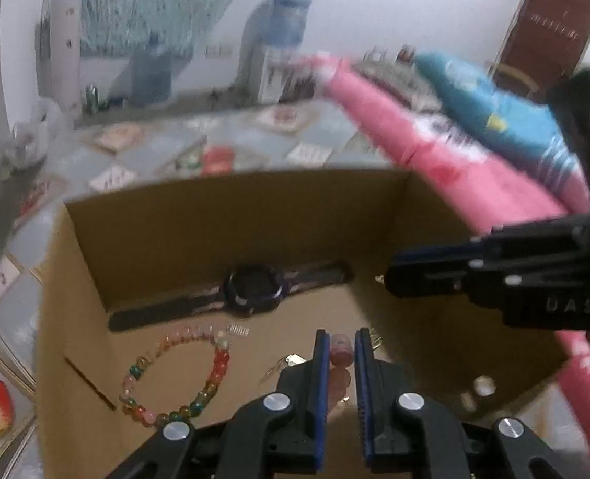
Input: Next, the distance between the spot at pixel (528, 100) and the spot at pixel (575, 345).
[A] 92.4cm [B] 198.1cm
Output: [B]
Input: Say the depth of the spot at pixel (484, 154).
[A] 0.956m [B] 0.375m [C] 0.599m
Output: [C]
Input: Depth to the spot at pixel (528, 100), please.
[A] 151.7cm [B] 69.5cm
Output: [A]
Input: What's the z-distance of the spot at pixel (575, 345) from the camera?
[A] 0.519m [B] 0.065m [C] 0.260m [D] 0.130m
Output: [C]
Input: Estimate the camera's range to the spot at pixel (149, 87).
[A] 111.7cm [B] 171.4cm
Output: [B]
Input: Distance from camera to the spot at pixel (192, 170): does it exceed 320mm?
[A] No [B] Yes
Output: [B]
